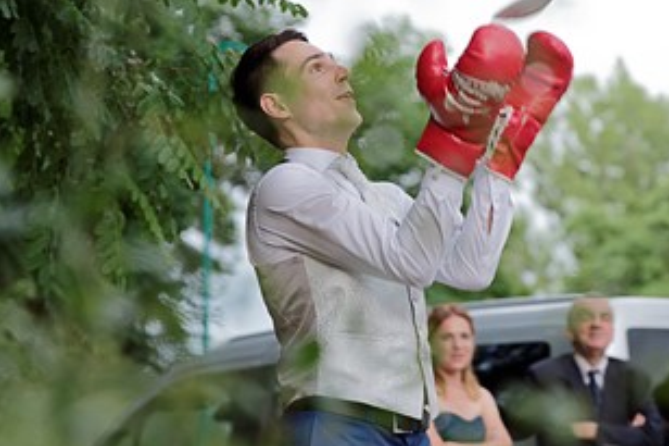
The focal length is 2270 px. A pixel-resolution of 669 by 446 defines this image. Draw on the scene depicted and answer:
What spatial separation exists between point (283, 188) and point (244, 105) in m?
1.66

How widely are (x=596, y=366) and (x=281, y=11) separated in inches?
291

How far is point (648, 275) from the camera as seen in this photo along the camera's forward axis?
52.4m

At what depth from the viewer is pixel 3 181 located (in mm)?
2205

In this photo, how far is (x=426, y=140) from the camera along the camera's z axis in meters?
3.98

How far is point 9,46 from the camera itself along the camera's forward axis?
7.12 metres

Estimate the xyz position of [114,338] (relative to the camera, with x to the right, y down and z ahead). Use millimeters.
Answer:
(-174, 91, 1805)

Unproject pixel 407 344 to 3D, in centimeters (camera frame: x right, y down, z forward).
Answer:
(14, 24, 451)

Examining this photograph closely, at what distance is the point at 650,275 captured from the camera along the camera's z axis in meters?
52.4

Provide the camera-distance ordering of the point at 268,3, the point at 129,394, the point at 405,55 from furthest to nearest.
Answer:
the point at 268,3
the point at 405,55
the point at 129,394

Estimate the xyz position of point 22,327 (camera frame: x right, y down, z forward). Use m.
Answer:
(-0.26, 0.09, 1.95)

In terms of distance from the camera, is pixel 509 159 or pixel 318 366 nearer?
pixel 318 366

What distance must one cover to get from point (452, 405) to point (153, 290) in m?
7.00

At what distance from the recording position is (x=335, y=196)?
4.55 meters

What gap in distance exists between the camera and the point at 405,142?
215 centimetres

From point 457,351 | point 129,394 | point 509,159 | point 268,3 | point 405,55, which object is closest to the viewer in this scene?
point 129,394

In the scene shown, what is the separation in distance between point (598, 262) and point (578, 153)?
22.7 metres

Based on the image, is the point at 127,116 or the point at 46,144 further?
the point at 46,144

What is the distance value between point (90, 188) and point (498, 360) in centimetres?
874

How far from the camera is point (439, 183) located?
4.20 m

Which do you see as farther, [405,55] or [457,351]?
[457,351]

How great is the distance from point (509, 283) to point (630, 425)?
37628 millimetres

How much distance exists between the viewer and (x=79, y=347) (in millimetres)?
1800
